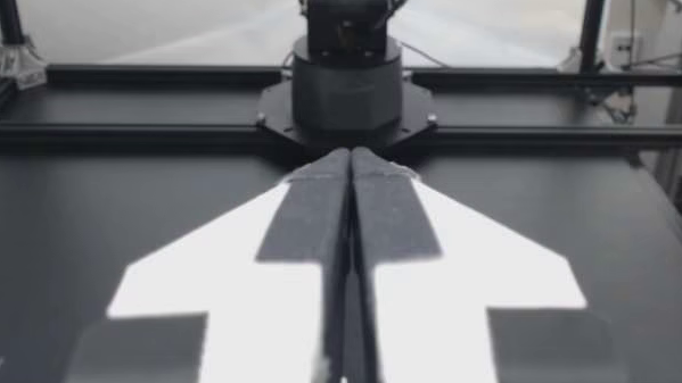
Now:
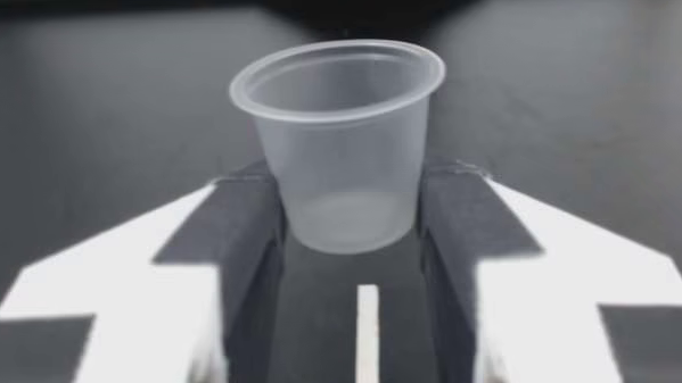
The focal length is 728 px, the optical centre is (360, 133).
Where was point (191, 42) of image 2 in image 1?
[208, 186]
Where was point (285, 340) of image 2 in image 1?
out of view
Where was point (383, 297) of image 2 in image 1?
out of view
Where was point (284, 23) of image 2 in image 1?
[278, 174]
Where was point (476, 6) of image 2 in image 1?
[424, 169]
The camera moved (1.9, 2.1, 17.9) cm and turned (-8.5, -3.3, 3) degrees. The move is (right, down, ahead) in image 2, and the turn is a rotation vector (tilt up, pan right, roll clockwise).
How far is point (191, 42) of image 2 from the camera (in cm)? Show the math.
In image 1: (208, 186)
Lens distortion: small
With the camera's turn undone = (208, 186) rotated by (8.5, 3.3, -3) degrees = (252, 85)
Shift in x = 252 - 191 = 61 px
Pixels from centre = 252 - 360 = -108 px
Depth = (focal length * move right - pixels from centre * move ahead) / shift = (728 * 1.9 - (-108) * 17.9) / 61 = (1383.2 - (-1933.2)) / 61 = 3316.4 / 61 = 54.4 cm
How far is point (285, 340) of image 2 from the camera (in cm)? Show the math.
In image 1: out of view, so can't triangulate
Depth by eye: about 31.7 cm
